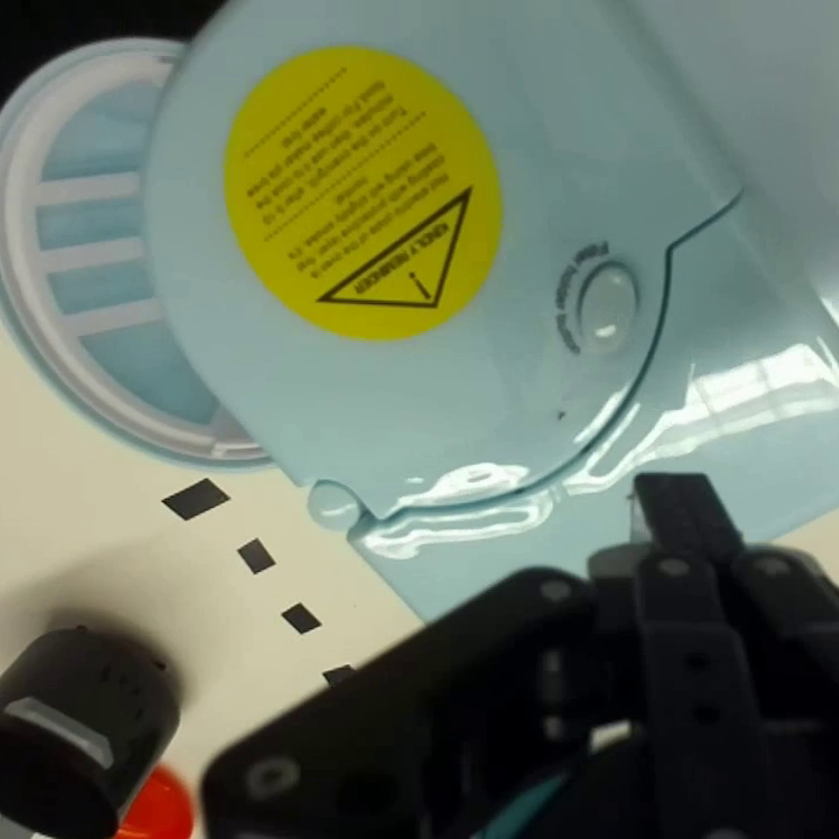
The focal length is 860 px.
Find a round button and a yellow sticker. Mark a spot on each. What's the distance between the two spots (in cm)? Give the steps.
Round button: at (606, 301), depth ≈ 19.3 cm
Yellow sticker: at (362, 182), depth ≈ 19.0 cm
Gap in the image plane ≈ 6.0 cm
Depth gap = 19.3 − 19.0 = 0.3 cm
Total distance = √(gap in the image plane² + depth gap²) = √(6.0² + 0.3²) = 6.0 cm
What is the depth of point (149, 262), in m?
0.209
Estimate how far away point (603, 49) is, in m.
0.171
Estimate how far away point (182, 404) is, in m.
0.258
